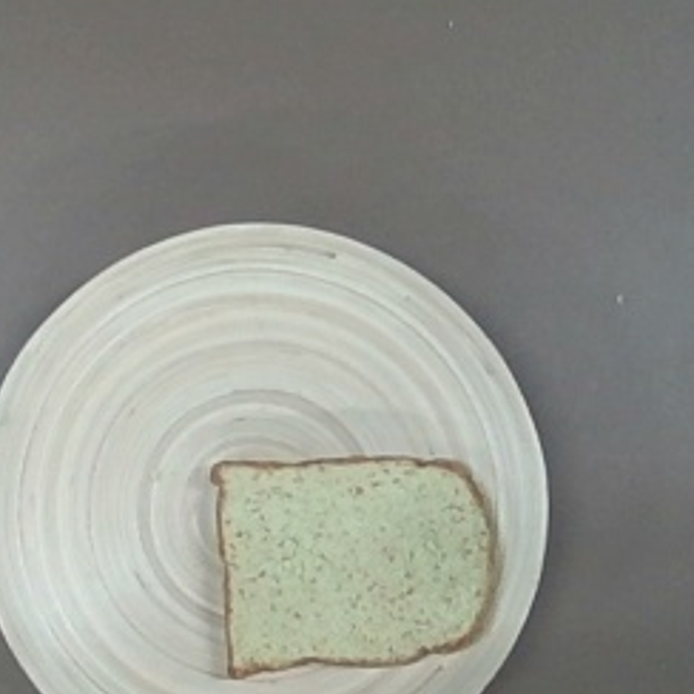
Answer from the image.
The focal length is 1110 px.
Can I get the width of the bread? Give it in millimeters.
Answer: 140 millimetres
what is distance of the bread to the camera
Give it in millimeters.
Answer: 583 millimetres
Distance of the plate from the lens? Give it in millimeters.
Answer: 603 millimetres
